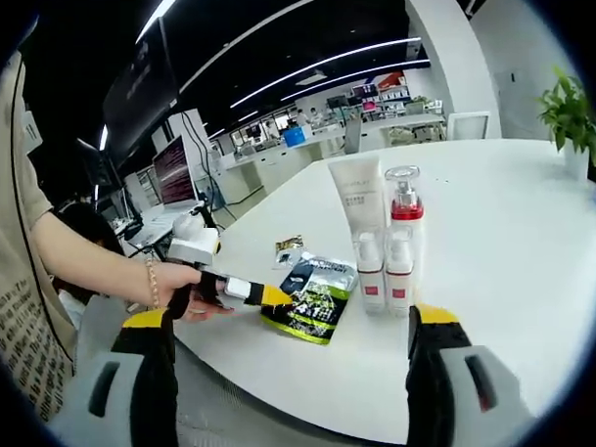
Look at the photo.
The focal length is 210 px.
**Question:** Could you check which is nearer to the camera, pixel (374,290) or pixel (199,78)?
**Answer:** Pixel (374,290).

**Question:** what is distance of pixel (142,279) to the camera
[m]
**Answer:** 0.19 metres.

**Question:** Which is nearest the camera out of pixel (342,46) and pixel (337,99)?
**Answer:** Pixel (342,46).

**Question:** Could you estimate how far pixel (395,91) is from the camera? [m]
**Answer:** 4.04 metres.

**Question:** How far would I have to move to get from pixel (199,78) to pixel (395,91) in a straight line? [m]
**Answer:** 4.59 metres.

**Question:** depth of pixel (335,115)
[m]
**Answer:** 4.79 metres.

